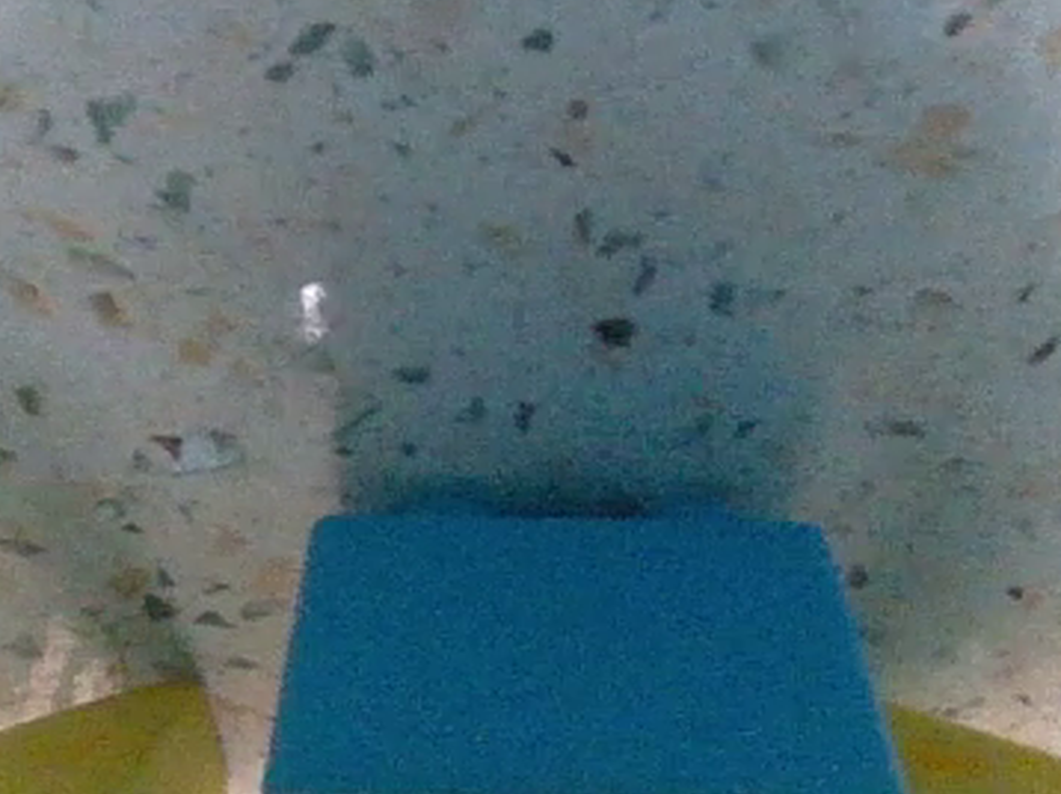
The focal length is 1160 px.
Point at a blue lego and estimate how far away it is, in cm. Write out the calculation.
Pixel: (585, 789)
Endpoints: (268, 777), (899, 777)
Size in the image = 899 - 268 = 631 px
True size ≈ 3.1 cm
Distance from the camera = focal length · true size / size in the image = 1160 · 3.1 / 631 = 5.7 cm
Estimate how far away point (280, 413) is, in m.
0.073
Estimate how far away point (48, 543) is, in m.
0.080
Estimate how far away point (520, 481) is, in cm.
7.6
